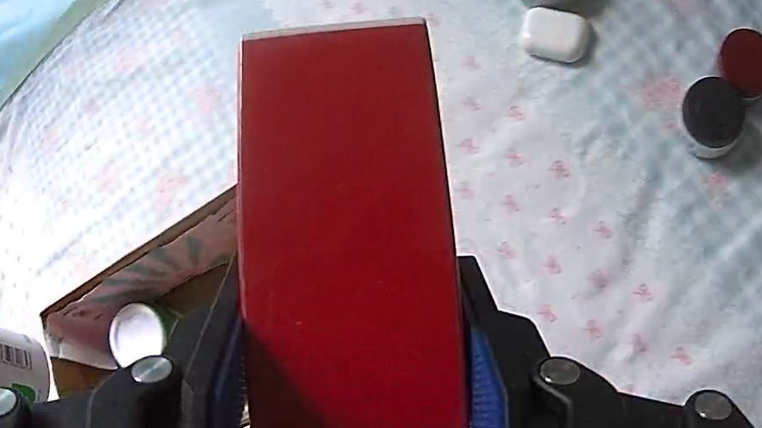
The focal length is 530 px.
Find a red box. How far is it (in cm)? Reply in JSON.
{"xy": [350, 280], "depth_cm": 9.3}
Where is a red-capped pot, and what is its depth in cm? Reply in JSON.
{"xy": [746, 60], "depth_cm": 32.1}
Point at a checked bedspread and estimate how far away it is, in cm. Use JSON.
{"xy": [695, 306], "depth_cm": 32.0}
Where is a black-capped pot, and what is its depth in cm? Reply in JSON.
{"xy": [713, 113], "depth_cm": 32.1}
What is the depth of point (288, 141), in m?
0.100
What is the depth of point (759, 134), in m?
0.332
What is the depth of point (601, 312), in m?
0.353
